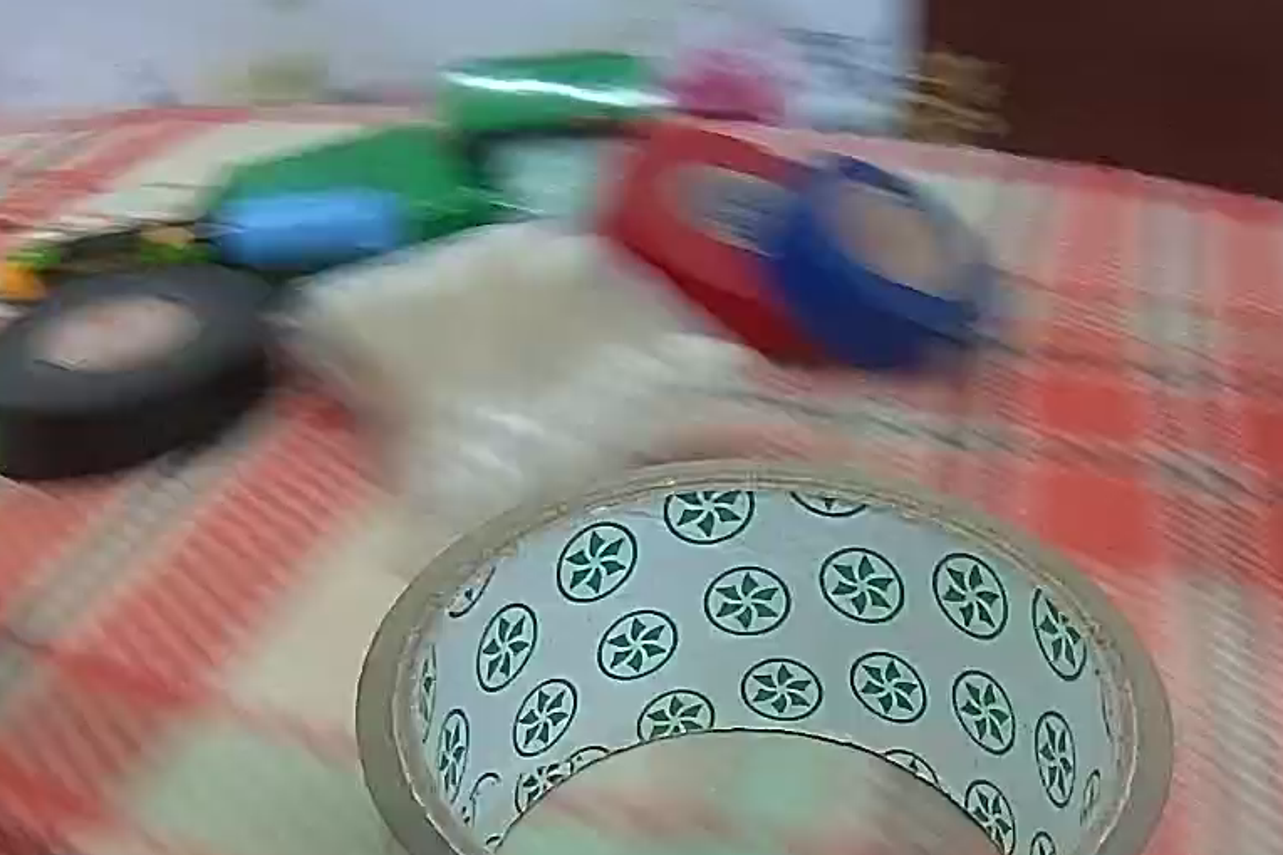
To move the blue tape roll @ (856, 305) onto the spot of the black tape roll @ (129, 366) by the shortest path, which way does it go in the image, left or right? -> left
If a gripper meant to grasp the leftmost of the blue tape roll @ (856, 305) or the black tape roll @ (129, 366) in the image slipped onto the other one, which did it end up grasping? -> the blue tape roll
